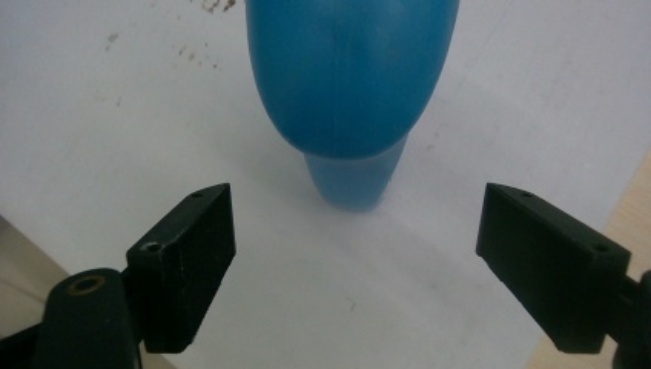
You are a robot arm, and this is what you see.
<question>Seen from the camera, which is farther off, the spot at (x=289, y=339) or the bottle at (x=349, y=85)?</question>
<answer>The spot at (x=289, y=339), by depth.</answer>
<question>Please verify whether the lens is less than 0.14 m from the spot at (x=318, y=91). (Y/N)</question>
<answer>Y.</answer>
<question>Tell me the distance from the viewpoint to the spot at (x=590, y=28).</question>
<answer>Approximately 0.23 m.</answer>
